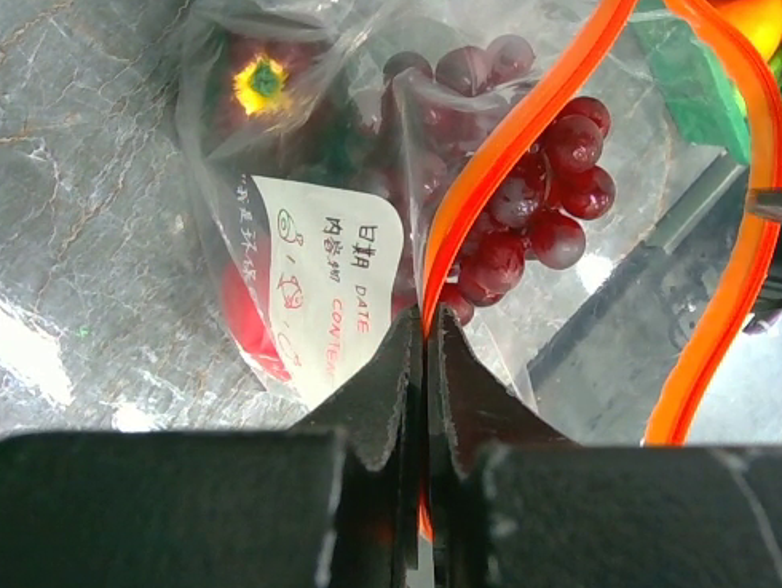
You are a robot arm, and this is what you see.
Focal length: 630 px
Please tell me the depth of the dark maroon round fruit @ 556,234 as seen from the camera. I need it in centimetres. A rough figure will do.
23cm
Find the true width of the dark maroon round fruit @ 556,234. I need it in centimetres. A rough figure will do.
2cm
